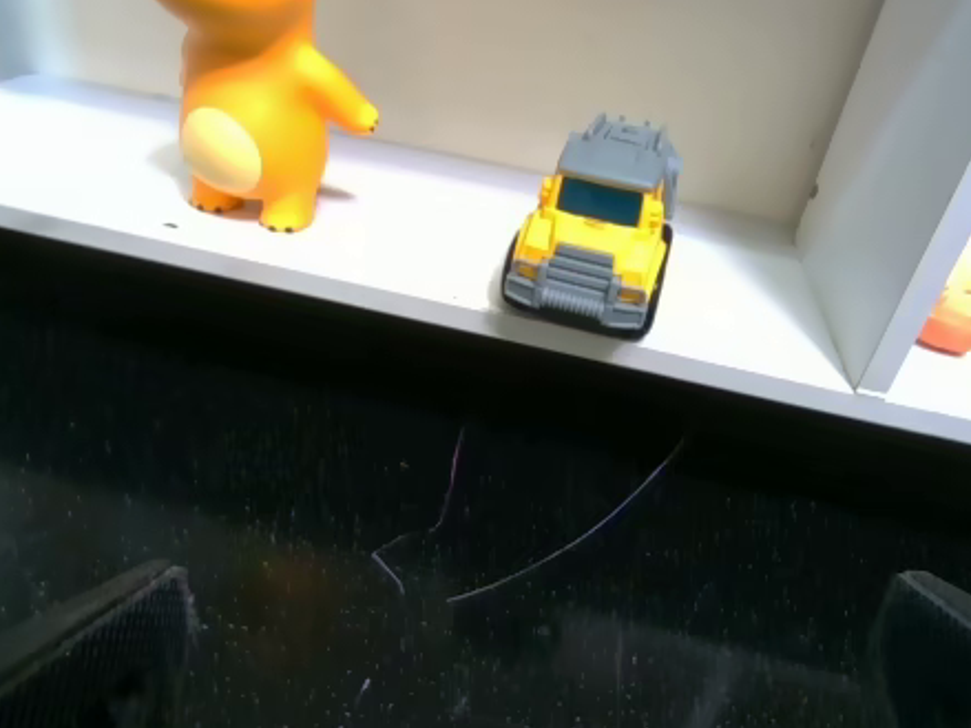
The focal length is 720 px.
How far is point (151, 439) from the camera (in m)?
0.353
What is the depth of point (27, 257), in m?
0.478
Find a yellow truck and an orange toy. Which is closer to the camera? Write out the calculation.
Yellow truck: pixel (587, 260), depth ≈ 26.1 cm
Orange toy: pixel (264, 87), depth ≈ 30.3 cm
Depths: 26.1 < 30.3
Closer: yellow truck
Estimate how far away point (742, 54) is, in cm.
39.4
